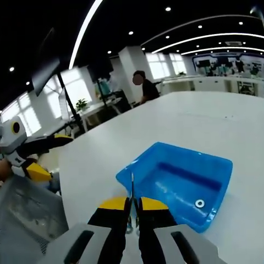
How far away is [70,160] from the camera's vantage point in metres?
0.44

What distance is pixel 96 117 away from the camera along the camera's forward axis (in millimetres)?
2902

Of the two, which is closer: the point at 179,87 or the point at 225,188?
the point at 225,188

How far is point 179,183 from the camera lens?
0.636ft

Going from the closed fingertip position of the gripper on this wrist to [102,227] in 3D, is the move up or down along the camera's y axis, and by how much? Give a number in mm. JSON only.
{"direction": "up", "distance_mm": 17}

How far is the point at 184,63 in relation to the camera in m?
5.73

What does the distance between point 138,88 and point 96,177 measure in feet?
13.59

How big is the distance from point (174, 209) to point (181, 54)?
7.82m

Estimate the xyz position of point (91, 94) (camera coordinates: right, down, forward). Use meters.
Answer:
(-1.543, -1.448, 4.064)

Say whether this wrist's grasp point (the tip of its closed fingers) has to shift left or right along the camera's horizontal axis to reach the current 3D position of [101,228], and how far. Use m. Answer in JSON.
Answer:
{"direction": "left", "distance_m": 0.022}

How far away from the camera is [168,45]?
407.8cm

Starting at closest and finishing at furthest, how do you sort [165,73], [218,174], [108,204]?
[108,204] < [218,174] < [165,73]

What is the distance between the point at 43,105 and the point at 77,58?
203.0cm

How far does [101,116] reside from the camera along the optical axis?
281.1 cm

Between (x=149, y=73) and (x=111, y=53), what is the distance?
5.709 ft

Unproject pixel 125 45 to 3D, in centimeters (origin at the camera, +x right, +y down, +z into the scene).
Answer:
(-23.9, -328.2, 352.2)

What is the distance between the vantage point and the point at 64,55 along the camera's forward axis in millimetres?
2559

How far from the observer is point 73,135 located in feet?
6.86

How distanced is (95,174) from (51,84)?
14.372 feet

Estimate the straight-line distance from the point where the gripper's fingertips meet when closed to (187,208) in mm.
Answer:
100

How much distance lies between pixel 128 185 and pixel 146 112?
57.8cm

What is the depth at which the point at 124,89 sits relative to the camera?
4573 millimetres

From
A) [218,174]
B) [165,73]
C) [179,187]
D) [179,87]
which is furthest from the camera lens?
[165,73]

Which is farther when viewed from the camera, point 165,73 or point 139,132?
point 165,73

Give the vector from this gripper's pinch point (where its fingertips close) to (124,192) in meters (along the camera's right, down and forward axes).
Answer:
(-0.019, 0.054, 0.099)

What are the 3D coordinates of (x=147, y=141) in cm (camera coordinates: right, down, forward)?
(5.2, 3.0, 38.4)

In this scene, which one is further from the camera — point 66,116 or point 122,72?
point 122,72
